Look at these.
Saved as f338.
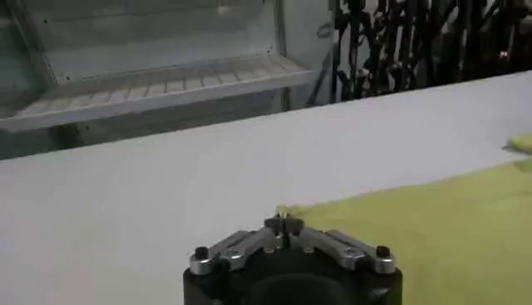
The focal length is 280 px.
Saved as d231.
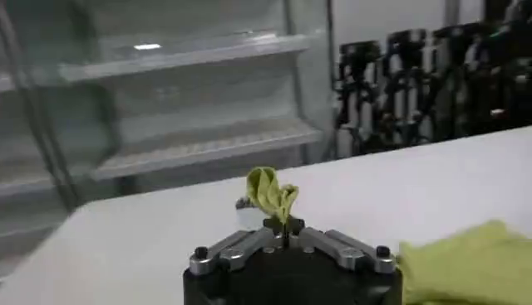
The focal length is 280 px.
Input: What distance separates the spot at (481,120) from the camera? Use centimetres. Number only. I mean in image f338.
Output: 38
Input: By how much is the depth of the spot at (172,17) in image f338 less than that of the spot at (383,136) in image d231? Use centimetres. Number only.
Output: 29
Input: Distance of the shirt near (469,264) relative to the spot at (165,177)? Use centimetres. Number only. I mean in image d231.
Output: 133
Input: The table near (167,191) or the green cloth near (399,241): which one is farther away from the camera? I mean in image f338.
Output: table
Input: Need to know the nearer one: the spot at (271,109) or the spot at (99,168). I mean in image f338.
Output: spot at (99,168)
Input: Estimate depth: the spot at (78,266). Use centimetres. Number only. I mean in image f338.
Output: 21
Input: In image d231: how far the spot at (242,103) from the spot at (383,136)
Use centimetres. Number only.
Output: 72
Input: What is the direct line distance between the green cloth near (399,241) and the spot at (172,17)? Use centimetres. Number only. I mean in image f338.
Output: 112
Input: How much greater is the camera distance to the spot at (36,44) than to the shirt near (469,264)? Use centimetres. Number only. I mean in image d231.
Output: 55
